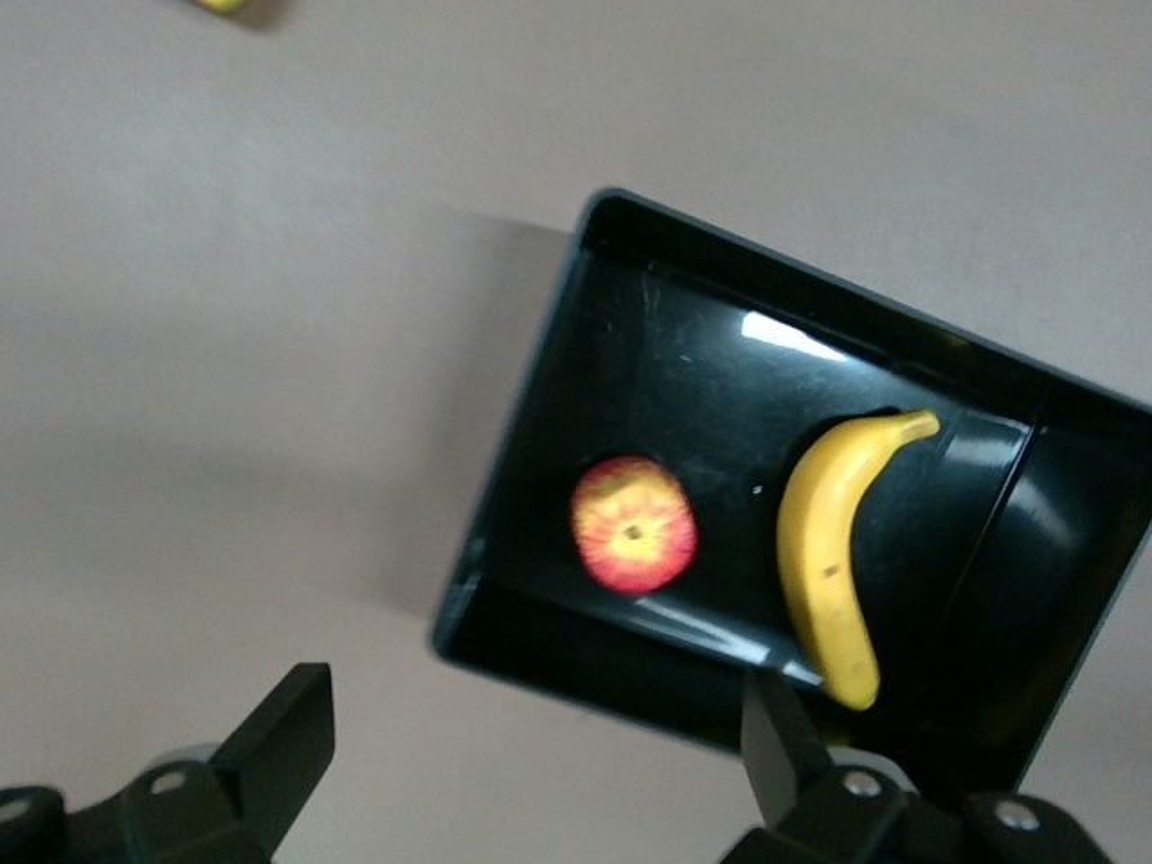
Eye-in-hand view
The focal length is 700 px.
the oblong red-yellow fruit at (634, 526) how wide
A rough figure will do. Write numbers in words.
Answer:
six centimetres
how far away is the oblong red-yellow fruit at (634, 526) from the banana at (837, 468)
A rough figure will do. Write numbers in words.
Answer:
thirteen centimetres
